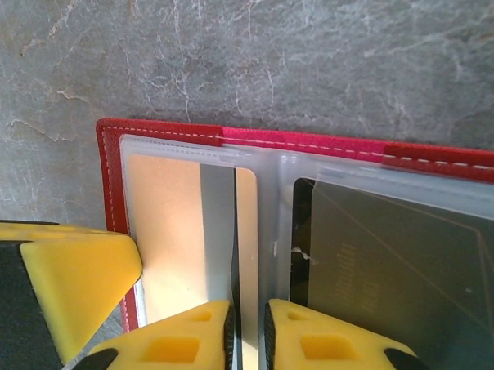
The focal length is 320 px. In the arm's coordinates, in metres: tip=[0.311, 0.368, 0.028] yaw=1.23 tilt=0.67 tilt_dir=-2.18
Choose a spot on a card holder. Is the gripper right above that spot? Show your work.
Card holder: pixel (388, 247)
Spot straight below the gripper: (249, 313)
Gap right in the image: about 0.034 m
Gap up in the image: about 0.030 m
Image right, in the arm's axes = (cos(yaw), sin(yaw)) = (cos(1.23), sin(1.23)) = (0.334, 0.942)
Image up, in the arm's axes = (-sin(yaw), cos(yaw)) = (-0.942, 0.334)
Move = gap right * image right + gap up * image up = 0.034 * (0.334, 0.942) + 0.030 * (-0.942, 0.334) = (-0.017, 0.042) m
Target = tip + move = (0.311, 0.368) + (-0.017, 0.042) = (0.294, 0.410) m
Length of the move = sqrt((-0.017)^2 + 0.042^2) = 0.045 m
Lined up (within 0.02 m)? 0.045 >= 0.02, so no
